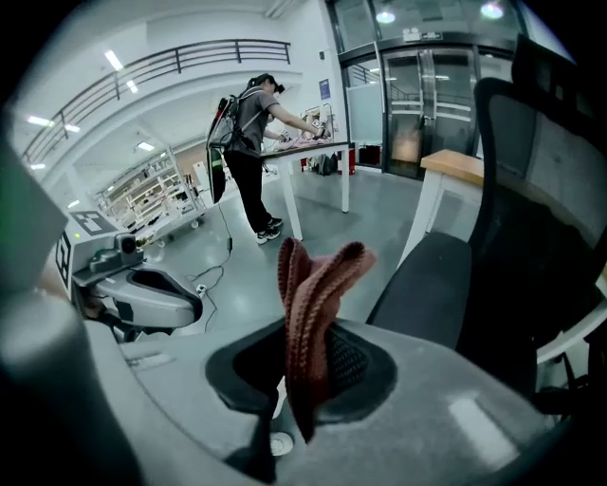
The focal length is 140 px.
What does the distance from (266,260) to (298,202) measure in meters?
1.101

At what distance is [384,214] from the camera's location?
56.68 inches

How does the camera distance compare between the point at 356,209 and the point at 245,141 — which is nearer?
the point at 245,141

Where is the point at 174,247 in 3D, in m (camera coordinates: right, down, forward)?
(-1.899, 0.020, 1.672)

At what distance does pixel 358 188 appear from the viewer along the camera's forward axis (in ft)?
6.820

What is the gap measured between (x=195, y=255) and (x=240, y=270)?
76.2 centimetres

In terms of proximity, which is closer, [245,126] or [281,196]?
[245,126]

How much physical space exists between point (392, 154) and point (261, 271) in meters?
3.050

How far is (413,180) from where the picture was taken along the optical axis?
215.7cm

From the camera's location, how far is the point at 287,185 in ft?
3.202

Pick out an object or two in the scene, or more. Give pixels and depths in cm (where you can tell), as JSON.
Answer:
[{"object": "chair", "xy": [512, 191]}, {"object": "floor", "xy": [379, 219], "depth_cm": 137.0}, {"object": "cloth", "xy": [318, 286], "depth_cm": 7.9}]

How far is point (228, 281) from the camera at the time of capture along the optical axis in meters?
1.066

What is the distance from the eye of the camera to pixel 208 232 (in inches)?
71.00

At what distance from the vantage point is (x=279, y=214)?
70.14 inches

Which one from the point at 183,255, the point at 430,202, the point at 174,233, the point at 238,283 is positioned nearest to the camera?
the point at 430,202

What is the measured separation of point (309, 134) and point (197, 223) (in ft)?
9.236

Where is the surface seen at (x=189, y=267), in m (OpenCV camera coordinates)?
(-1.235, 0.226, 1.278)

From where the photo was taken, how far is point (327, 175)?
2887mm
